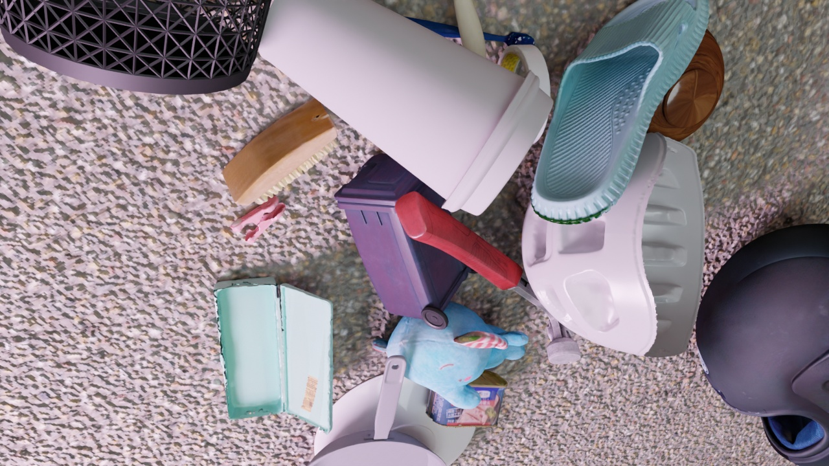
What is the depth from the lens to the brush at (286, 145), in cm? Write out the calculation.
Edges: (230, 193), (329, 115)
True span parallel to the image plane ~ 11.9 cm
Span in pixels = sqrt((329 - 230)**2 + (193 - 115)**2) = 126 px
Focal length ~ 590 px
Distance = focal length * true span / span in pixels = 590 * 11.9 / 126 = 55.7 cm
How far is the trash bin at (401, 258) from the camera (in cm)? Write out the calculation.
Edges: (372, 156), (445, 326)
True span parallel to the image plane ~ 18.7 cm
Span in pixels = sqrt((445 - 372)**2 + (326 - 156)**2) = 185 px
Distance = focal length * true span / span in pixels = 590 * 18.7 / 185 = 59.6 cm
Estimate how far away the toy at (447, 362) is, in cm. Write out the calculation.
Edges: (383, 350), (527, 337)
True span parallel to the image plane ~ 16.6 cm
Span in pixels = sqrt((527 - 383)**2 + (350 - 337)**2) = 145 px
Distance = focal length * true span / span in pixels = 590 * 16.6 / 145 = 67.5 cm
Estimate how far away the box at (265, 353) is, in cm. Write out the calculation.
Edges: (268, 277), (268, 414)
True span parallel to the image plane ~ 15.4 cm
Span in pixels = 414 - 277 = 137 px
Distance = focal length * true span / span in pixels = 590 * 15.4 / 137 = 66.3 cm
